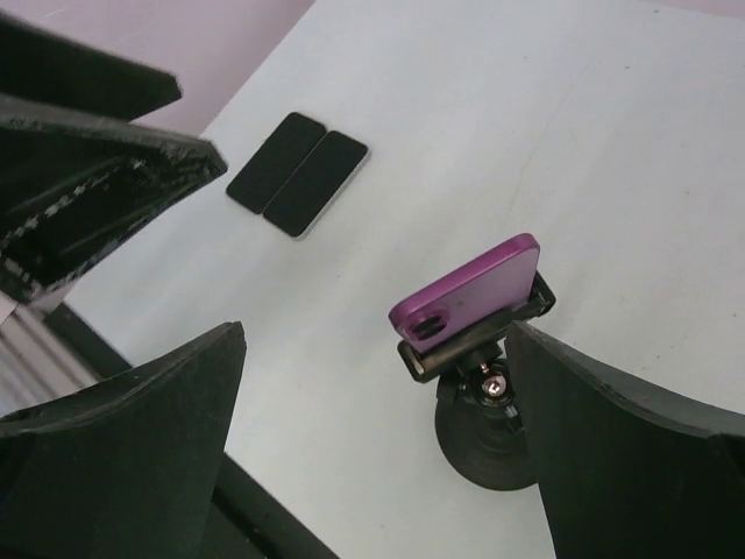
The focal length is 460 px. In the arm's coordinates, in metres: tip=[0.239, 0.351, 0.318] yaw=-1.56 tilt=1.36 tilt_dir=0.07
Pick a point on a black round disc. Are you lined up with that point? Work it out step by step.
Black round disc: at (480, 445)
Spot straight below the gripper: (469, 443)
Error right in the image: about 0.010 m
Error up in the image: about -0.002 m
Image right, in the arm's axes = (cos(yaw), sin(yaw)) = (cos(-1.56), sin(-1.56)) = (0.011, -1.000)
Image up, in the arm's axes = (-sin(yaw), cos(yaw)) = (1.000, 0.011)
Move = error right * image right + error up * image up = 0.010 * (0.011, -1.000) + (-0.002) * (1.000, 0.011) = (-0.002, -0.010) m
New position = tip + move = (0.239, 0.351) + (-0.002, -0.010) = (0.237, 0.341) m
Distance to move = sqrt((-0.002)^2 + (-0.010)^2) = 0.010 m
Lined up (within 0.02 m)? 0.010 < 0.02, so yes
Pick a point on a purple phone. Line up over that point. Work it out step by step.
Purple phone: at (495, 282)
Spot straight below the gripper: (469, 443)
Error right in the image: about 0.040 m
Error up in the image: about 0.042 m
Image right, in the arm's axes = (cos(yaw), sin(yaw)) = (cos(-1.56), sin(-1.56)) = (0.011, -1.000)
Image up, in the arm's axes = (-sin(yaw), cos(yaw)) = (1.000, 0.011)
Move = error right * image right + error up * image up = 0.040 * (0.011, -1.000) + 0.042 * (1.000, 0.011) = (0.042, -0.040) m
New position = tip + move = (0.239, 0.351) + (0.042, -0.040) = (0.281, 0.311) m
Distance to move = sqrt(0.042^2 + (-0.040)^2) = 0.058 m
Lined up to begin with (within 0.02 m)? 0.058 >= 0.02, so no
